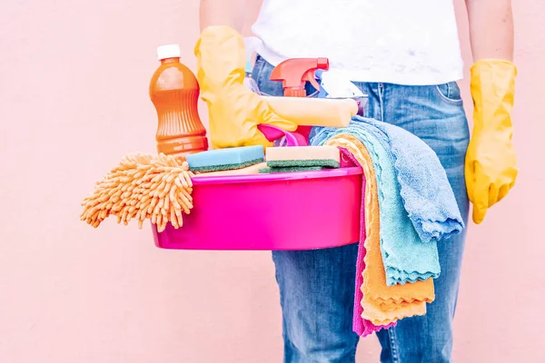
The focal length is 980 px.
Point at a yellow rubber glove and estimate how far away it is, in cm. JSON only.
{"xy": [490, 135], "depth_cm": 174.3}
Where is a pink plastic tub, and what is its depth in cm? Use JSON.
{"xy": [270, 212], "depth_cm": 137.1}
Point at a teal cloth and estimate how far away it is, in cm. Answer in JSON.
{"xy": [391, 213], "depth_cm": 143.2}
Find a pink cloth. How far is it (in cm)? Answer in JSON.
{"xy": [361, 264], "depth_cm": 147.4}
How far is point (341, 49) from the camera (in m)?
1.677
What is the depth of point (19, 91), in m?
2.253
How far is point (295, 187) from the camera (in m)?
1.366
